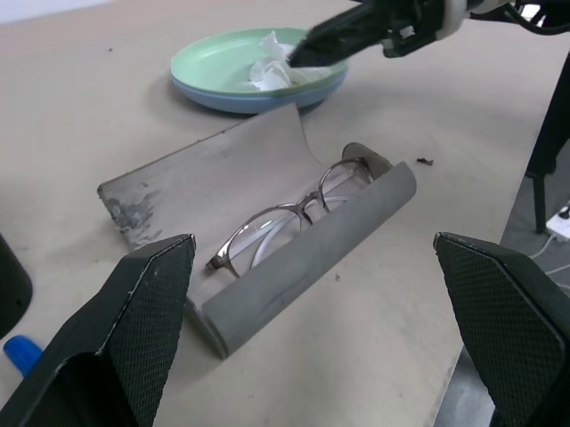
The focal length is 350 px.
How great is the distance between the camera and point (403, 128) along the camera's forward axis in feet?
0.975

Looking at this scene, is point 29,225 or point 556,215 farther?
point 556,215

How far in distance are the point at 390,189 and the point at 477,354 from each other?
0.474ft

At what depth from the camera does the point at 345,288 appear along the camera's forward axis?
0.180m

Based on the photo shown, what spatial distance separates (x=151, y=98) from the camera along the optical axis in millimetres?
341

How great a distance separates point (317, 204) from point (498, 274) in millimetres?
156

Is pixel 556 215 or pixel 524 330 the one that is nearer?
pixel 524 330

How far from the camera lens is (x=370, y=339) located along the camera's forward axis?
16.0 cm

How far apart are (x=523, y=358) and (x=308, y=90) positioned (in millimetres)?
267

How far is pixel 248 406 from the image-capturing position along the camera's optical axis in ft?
0.456

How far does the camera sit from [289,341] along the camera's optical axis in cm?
16.0

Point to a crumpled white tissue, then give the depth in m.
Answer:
(266, 68), 0.315 m

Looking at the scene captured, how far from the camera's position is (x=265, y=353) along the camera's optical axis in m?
0.155

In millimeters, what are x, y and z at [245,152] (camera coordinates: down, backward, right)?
(-41, -228, -25)

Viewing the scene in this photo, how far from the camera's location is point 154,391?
0.240 ft

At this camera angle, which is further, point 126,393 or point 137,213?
point 137,213

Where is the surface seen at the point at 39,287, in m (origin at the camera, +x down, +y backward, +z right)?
(0.038, -0.180, -0.127)

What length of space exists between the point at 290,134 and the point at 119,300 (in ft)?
0.671
